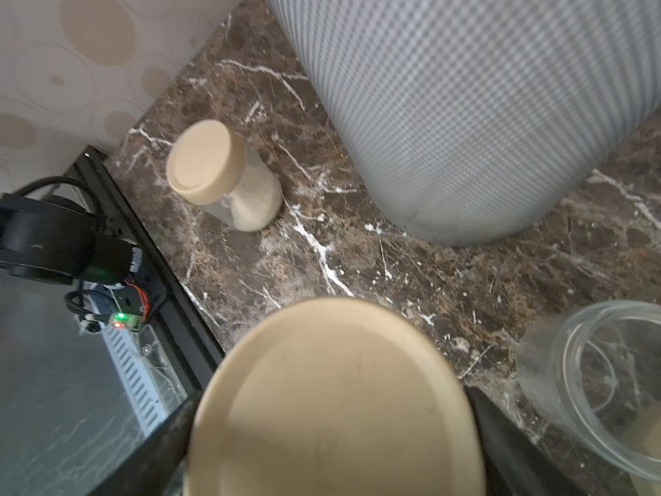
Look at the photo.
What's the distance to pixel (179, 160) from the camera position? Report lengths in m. 0.293 m.
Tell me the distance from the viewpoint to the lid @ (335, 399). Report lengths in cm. 7.8 cm.
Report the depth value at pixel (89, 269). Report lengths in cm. 36.0 cm.
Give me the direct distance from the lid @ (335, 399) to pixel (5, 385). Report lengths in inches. 25.4 in.
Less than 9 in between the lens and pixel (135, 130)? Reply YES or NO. NO.
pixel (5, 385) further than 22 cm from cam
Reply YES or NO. YES.
